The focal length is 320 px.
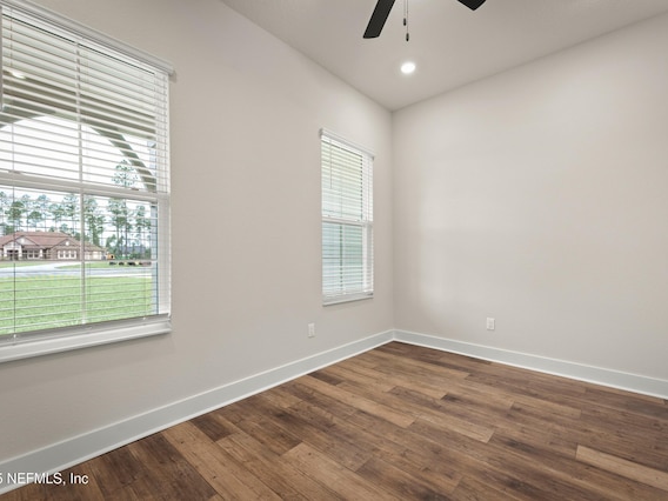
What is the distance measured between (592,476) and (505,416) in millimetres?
585

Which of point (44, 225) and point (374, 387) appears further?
point (374, 387)

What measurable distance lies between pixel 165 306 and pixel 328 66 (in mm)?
2627

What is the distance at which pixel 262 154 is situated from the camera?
8.51ft

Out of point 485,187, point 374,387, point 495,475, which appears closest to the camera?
point 495,475

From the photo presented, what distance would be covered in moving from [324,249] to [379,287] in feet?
3.46

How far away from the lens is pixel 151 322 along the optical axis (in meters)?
2.00

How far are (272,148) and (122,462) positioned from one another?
7.49 feet

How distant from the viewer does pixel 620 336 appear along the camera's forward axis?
8.47ft

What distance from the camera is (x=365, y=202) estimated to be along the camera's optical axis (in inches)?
146

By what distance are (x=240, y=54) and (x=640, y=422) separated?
379 cm

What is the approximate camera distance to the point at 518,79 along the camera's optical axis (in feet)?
10.2

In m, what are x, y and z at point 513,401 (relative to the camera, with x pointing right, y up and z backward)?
(1.33, -1.12, -2.35)

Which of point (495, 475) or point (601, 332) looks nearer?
point (495, 475)

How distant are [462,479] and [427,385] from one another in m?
1.13

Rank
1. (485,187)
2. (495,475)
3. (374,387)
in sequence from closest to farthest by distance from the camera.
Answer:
(495,475) < (374,387) < (485,187)

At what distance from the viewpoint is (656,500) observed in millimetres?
1403

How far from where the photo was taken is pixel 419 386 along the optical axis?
8.65 feet

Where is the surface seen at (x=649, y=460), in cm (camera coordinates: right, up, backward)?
(168, -112, -168)

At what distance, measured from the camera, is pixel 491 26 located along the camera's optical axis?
2532mm

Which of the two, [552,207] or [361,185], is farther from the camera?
[361,185]

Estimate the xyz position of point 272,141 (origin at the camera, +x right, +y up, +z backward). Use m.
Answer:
(-0.52, 0.91, -2.67)

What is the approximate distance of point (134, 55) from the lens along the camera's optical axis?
6.26ft
